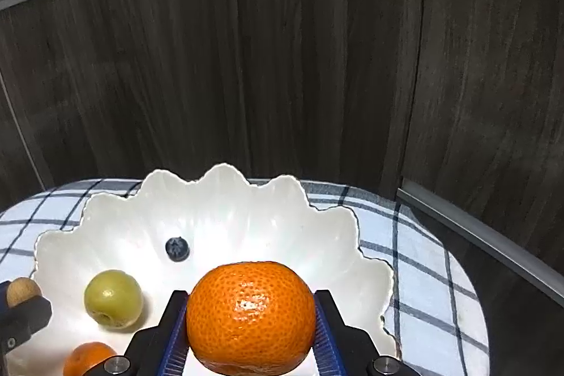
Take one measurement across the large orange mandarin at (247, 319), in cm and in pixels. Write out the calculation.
Actual size ~ 4.0 cm
Edges: (186, 319), (315, 319)
Apparent size = 315 - 186 = 129 px
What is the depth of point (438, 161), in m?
0.41
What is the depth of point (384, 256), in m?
0.30
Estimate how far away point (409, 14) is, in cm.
34.6
